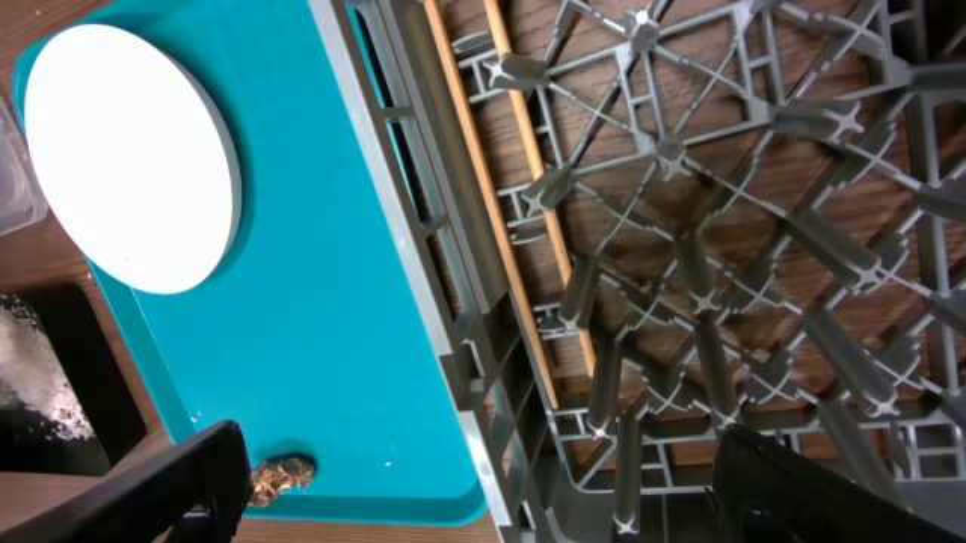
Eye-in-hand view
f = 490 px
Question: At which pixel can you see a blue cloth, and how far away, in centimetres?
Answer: No blue cloth in view

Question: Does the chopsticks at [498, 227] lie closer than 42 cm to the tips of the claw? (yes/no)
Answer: Yes

